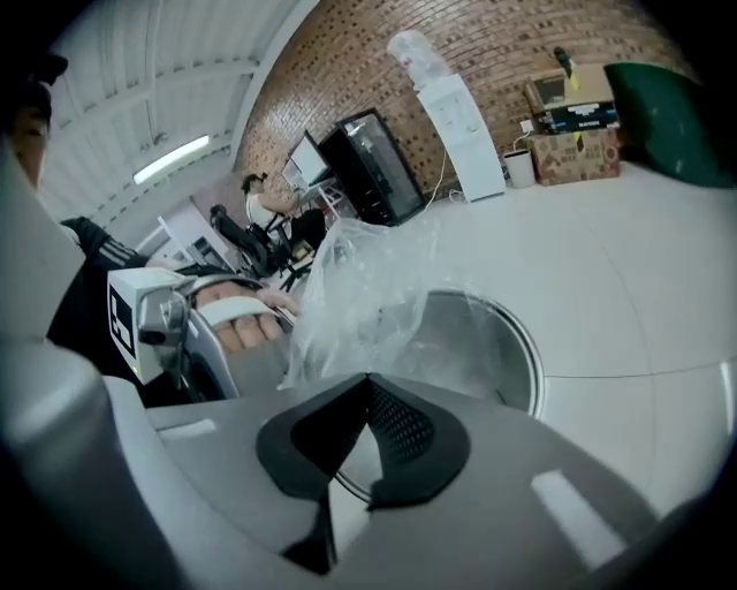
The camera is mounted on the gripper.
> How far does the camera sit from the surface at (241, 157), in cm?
229.7 cm
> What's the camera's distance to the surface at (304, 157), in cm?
144.2 cm
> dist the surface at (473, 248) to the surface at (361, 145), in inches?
50.2 in
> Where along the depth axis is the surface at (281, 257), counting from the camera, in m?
1.594 m
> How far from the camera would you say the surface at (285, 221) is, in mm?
1465 mm
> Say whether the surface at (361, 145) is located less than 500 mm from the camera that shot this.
no
